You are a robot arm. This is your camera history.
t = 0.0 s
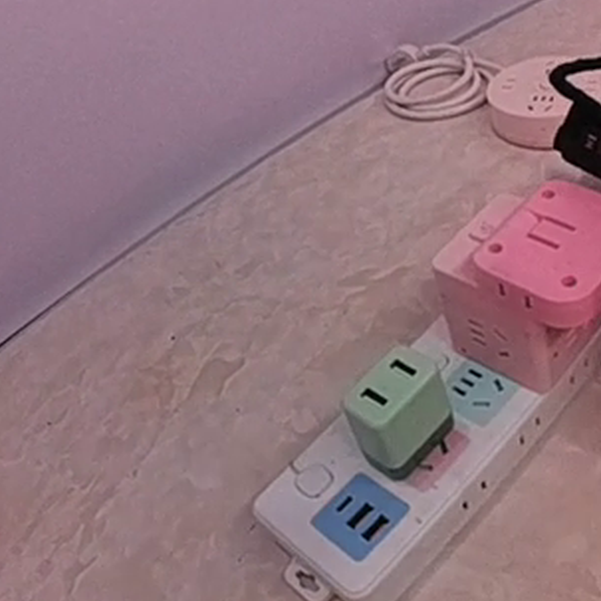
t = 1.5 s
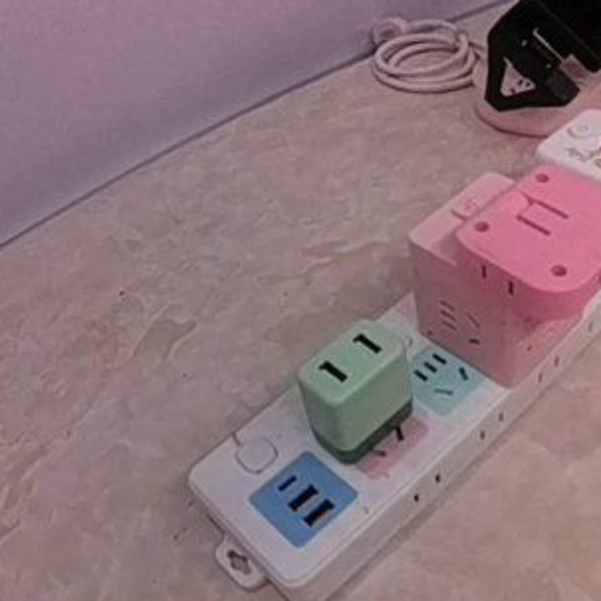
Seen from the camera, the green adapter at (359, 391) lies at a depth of 26 cm.
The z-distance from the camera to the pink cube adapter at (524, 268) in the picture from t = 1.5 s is 24 cm.
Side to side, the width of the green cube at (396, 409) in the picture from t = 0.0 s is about 5 cm.
